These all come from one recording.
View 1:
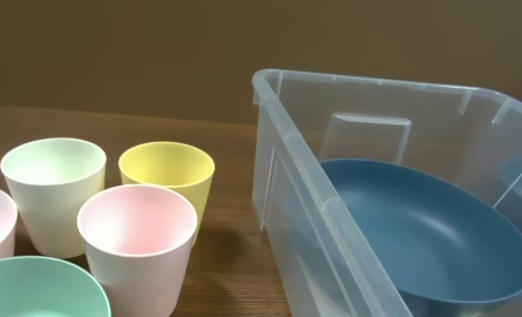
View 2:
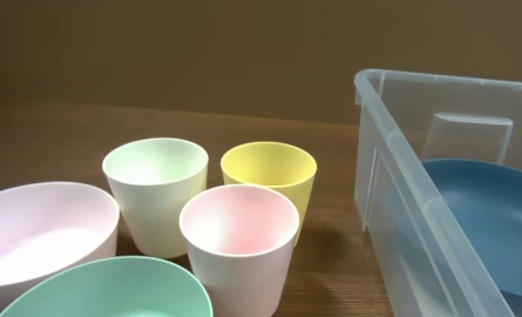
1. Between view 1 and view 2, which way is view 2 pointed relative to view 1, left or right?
Left
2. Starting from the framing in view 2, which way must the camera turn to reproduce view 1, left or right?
Right
